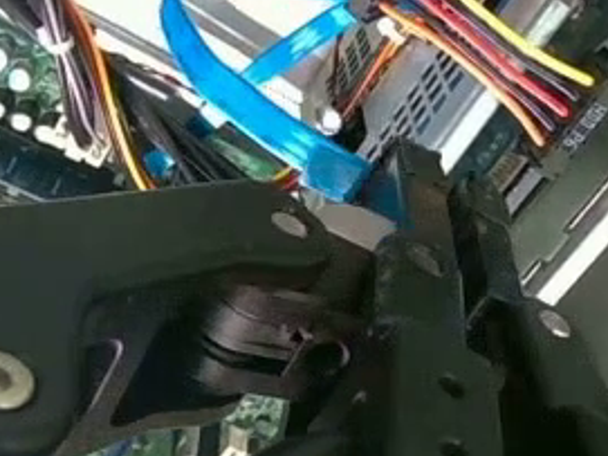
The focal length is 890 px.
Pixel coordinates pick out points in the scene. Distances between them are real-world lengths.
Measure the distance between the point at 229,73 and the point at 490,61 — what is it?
5.1 cm

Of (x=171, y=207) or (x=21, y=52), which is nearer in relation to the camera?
(x=171, y=207)

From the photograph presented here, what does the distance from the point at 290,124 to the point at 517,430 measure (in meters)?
0.074

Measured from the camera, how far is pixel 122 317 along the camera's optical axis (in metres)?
0.094

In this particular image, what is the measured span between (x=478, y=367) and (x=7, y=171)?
9.82 inches

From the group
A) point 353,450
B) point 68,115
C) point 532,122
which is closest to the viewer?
point 353,450

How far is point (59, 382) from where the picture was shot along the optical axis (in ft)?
0.251

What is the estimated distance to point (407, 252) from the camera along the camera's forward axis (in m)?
0.122

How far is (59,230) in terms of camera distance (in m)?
0.094

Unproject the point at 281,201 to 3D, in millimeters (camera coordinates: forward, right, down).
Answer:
(119, -3, -4)

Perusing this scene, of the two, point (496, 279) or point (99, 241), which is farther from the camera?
point (496, 279)

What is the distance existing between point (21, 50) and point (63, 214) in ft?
0.772

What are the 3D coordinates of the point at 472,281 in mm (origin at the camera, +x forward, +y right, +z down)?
(138, 26, 8)

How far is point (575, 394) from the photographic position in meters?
0.112

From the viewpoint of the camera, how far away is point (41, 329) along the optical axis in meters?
0.081

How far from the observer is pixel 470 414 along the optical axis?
0.289 feet

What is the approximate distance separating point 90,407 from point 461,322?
4.6 centimetres

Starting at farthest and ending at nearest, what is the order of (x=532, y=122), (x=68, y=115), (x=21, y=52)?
(x=21, y=52), (x=68, y=115), (x=532, y=122)

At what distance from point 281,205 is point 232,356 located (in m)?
0.021

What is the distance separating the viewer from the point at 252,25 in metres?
0.328

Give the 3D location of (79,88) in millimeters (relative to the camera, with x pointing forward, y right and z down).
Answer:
(264, -64, -40)

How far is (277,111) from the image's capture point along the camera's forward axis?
165 millimetres

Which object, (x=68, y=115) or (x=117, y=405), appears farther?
(x=68, y=115)
